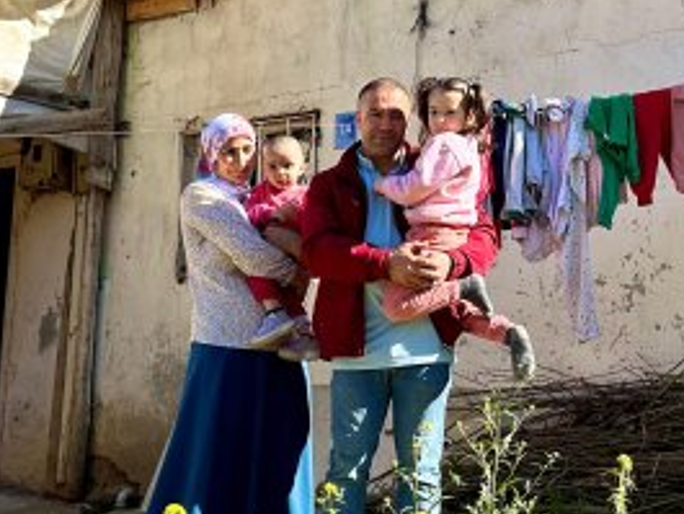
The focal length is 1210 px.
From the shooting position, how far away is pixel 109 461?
7799 mm

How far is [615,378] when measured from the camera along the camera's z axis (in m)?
6.03

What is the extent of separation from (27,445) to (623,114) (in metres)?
4.76

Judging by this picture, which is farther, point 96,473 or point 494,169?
point 96,473

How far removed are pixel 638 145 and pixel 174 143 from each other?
3.56 meters

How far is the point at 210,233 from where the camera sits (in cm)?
413

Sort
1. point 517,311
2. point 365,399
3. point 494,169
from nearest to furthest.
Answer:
point 365,399, point 494,169, point 517,311

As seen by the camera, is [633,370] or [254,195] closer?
[254,195]

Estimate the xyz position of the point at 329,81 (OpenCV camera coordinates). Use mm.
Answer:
(-78, -1067, 7309)

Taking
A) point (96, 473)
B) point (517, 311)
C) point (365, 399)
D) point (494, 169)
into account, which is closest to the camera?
point (365, 399)

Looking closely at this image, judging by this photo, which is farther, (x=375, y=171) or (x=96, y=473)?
(x=96, y=473)

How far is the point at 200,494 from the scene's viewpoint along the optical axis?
13.3 ft

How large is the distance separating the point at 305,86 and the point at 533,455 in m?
3.06

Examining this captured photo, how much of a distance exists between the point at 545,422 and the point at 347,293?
2.10 m

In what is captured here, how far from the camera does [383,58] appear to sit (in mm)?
7114

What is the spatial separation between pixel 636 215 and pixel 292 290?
2551 mm

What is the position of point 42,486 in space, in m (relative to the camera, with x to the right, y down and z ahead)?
(-1.92, 1.47, 7.89)

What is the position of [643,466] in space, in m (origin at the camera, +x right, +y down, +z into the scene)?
(1.23, 0.85, 5.00)

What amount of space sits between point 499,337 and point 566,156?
68.8 inches

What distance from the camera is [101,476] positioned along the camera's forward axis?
25.6 feet

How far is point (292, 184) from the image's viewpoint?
14.2ft

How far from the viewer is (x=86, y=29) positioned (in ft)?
26.1

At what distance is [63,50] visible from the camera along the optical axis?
25.6ft
